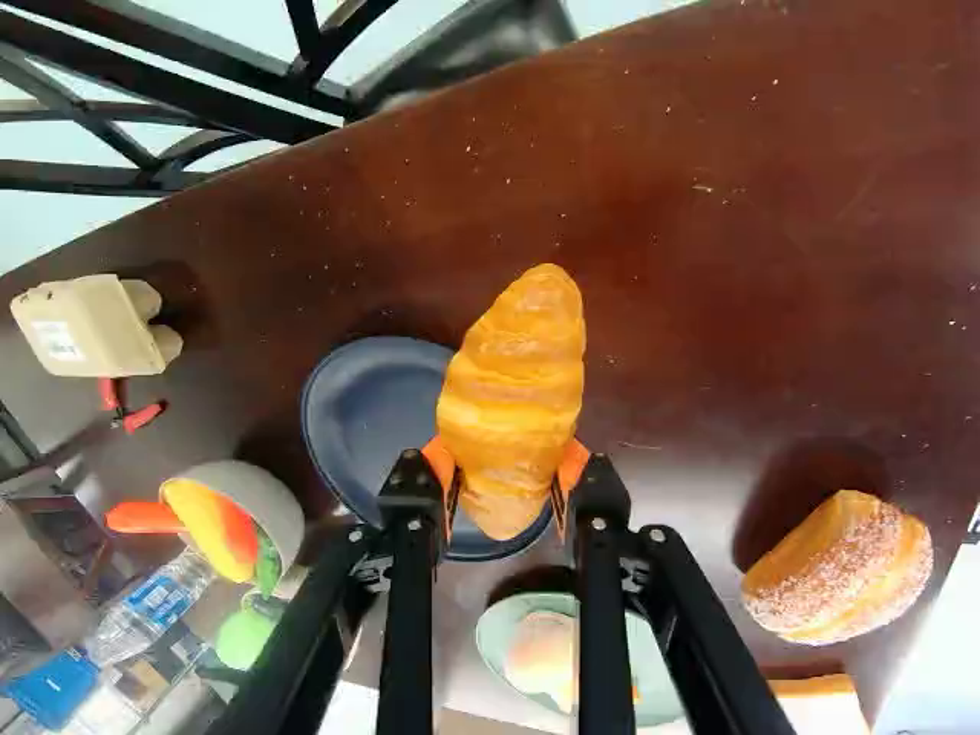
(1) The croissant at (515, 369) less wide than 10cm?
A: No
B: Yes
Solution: B
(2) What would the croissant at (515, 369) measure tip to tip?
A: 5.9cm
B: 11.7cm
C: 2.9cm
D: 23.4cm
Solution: B
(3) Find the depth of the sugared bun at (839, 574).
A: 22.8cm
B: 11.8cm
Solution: A
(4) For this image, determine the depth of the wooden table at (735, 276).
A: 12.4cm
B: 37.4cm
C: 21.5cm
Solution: C
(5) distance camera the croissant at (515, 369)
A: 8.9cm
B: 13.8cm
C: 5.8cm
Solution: B
